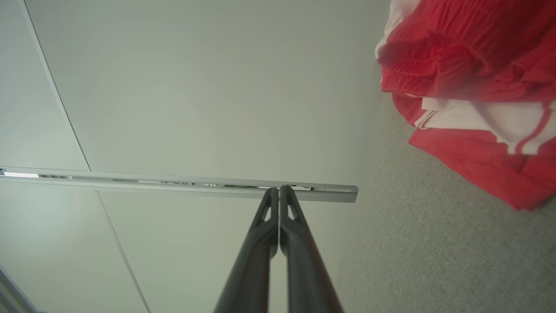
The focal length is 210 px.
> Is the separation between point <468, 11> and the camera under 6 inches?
yes
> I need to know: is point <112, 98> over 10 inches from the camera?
yes
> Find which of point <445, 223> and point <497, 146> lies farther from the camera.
point <445, 223>
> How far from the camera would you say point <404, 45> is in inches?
roughly 6.0 inches
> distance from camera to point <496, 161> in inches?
roughly 5.0 inches
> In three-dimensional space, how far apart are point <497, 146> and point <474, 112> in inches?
roughly 1.0 inches
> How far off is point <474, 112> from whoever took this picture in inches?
roughly 5.3 inches
